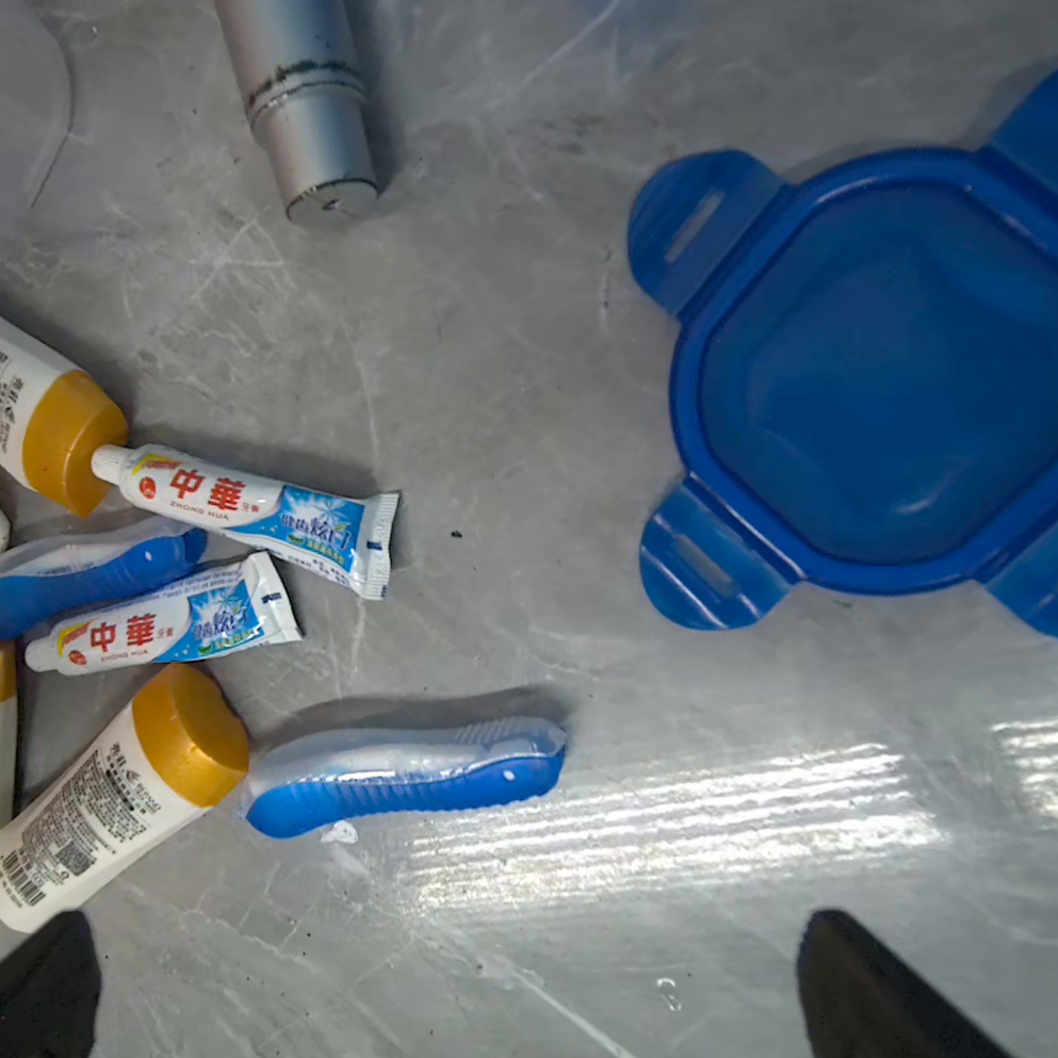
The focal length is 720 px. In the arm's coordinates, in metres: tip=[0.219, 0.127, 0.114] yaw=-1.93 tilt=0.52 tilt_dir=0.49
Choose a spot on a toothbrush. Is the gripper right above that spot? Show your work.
Toothbrush: at (407, 778)
Going straight down, the gripper lands at: (606, 695)
Gap right in the image ≈ -0.052 m
Gap up in the image ≈ -0.025 m
Image right, in the arm's axes = (cos(yaw), sin(yaw)) = (cos(-1.93), sin(-1.93)) = (-0.352, -0.936)
Image up, in the arm's axes = (-sin(yaw), cos(yaw)) = (0.936, -0.352)
Move = gap right × image right + gap up × image up = -0.052 × (-0.352, -0.936) + (-0.025) × (0.936, -0.352) = (-0.005, 0.057) m
Target = tip + move = (0.219, 0.127) + (-0.005, 0.057) = (0.214, 0.184) m
Distance to move = √((-0.005)² + 0.057²) = 0.057 m
Lined up (within 0.02 m)? 0.057 ≥ 0.02, so no
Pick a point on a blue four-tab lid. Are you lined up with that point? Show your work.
Blue four-tab lid: at (908, 384)
Going straight down, the gripper lands at: (606, 695)
Gap right in the image ≈ 0.062 m
Gap up in the image ≈ 0.074 m
Image right, in the arm's axes = (cos(yaw), sin(yaw)) = (cos(-1.93), sin(-1.93)) = (-0.352, -0.936)
Image up, in the arm's axes = (-sin(yaw), cos(yaw)) = (0.936, -0.352)
Move = gap right × image right + gap up × image up = 0.062 × (-0.352, -0.936) + 0.074 × (0.936, -0.352) = (0.047, -0.084) m
Target = tip + move = (0.219, 0.127) + (0.047, -0.084) = (0.266, 0.043) m
Distance to move = √(0.047² + (-0.084)²) = 0.096 m
Lined up (within 0.02 m)? 0.096 ≥ 0.02, so no
